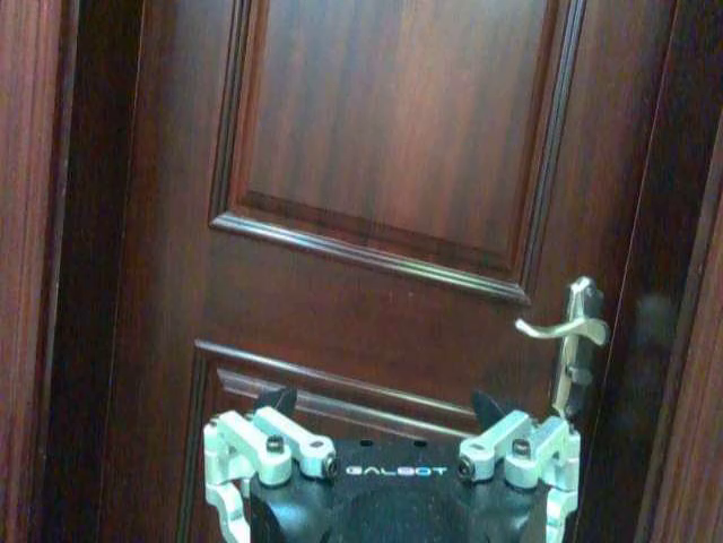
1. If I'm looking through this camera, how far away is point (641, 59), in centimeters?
47.3 centimeters
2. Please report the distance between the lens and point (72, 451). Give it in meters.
0.466 meters
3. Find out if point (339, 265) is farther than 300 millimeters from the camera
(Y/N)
Y
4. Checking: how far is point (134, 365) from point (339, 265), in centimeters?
31.0 centimeters
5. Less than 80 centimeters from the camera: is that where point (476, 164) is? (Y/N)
Y
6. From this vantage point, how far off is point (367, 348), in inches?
20.0 inches
